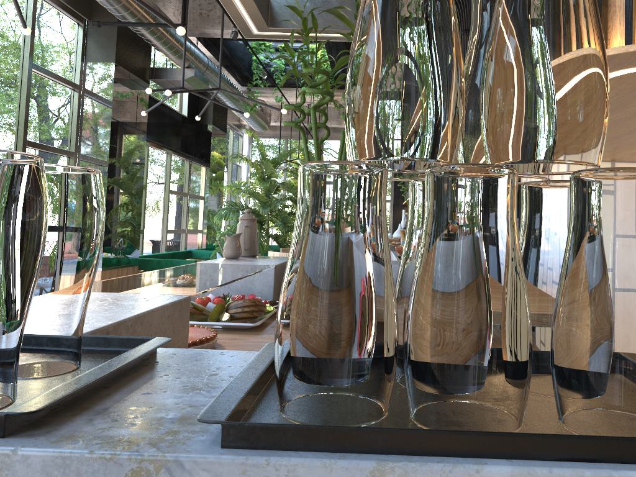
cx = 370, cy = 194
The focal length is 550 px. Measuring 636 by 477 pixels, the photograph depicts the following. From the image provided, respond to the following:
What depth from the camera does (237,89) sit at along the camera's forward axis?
9.89m

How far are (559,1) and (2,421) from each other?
51 cm

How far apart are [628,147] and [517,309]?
413 cm

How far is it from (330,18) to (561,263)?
2.37 metres

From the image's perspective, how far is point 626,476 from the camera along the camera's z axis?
0.37m

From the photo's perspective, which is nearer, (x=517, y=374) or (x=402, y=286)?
(x=517, y=374)

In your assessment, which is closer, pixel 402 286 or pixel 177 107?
pixel 402 286

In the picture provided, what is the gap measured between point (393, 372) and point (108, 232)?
7.03 m

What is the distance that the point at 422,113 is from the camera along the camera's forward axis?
43cm

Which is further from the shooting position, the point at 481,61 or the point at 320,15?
the point at 320,15

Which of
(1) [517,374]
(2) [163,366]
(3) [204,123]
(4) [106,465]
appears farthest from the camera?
(3) [204,123]

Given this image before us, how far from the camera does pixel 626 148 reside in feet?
13.6

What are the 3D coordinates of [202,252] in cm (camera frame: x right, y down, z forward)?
(-319, 110, 1044)

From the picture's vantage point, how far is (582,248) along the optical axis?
44cm

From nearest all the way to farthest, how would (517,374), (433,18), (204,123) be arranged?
(517,374) < (433,18) < (204,123)

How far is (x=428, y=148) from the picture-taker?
1.43 ft

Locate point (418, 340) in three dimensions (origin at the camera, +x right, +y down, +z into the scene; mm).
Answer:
(38, 114, 432)

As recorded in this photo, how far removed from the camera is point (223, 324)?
1.57 m

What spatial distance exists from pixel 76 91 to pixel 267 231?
16.2ft

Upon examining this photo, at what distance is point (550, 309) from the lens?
52 cm

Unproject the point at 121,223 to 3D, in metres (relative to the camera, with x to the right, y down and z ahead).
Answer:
(-3.18, 0.38, 7.04)

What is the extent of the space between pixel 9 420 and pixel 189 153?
411 inches

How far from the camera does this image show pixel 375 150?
17.3 inches
